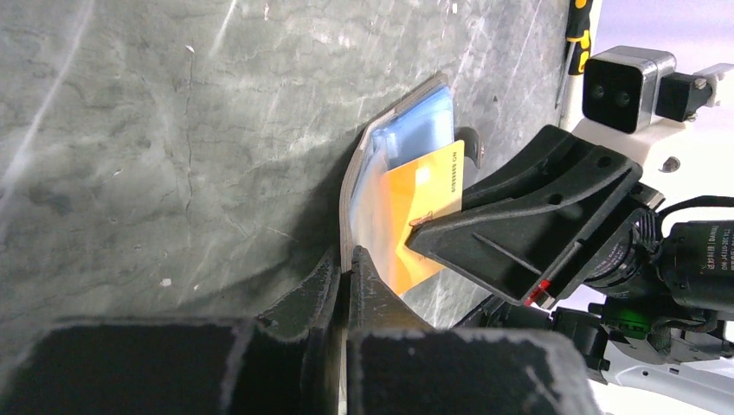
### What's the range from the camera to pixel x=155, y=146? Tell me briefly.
About 10.0 centimetres.

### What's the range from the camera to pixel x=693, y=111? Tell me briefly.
About 20.8 centimetres.

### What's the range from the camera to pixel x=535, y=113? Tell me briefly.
About 45.4 centimetres.

